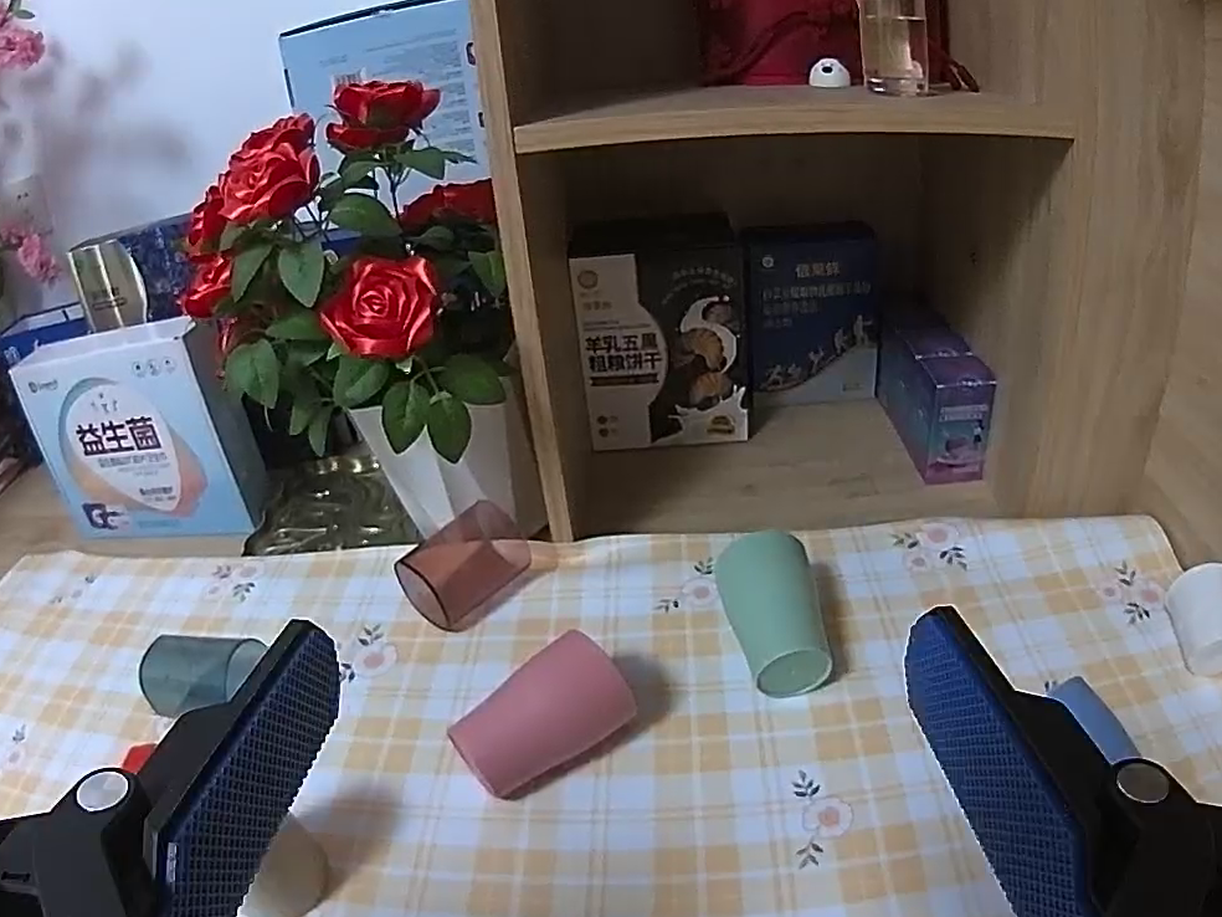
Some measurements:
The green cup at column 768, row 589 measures 6.0 centimetres across.
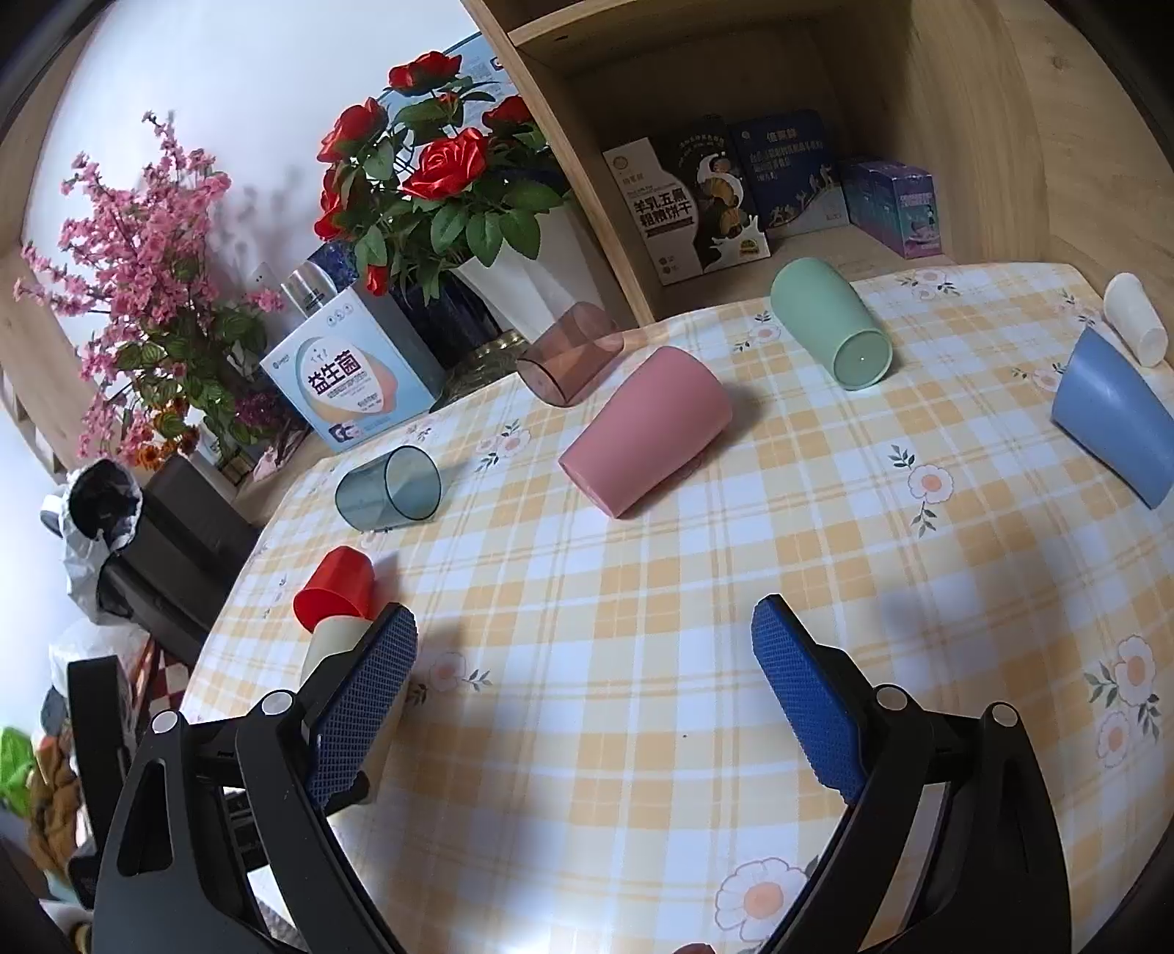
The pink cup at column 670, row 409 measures 6.3 centimetres across.
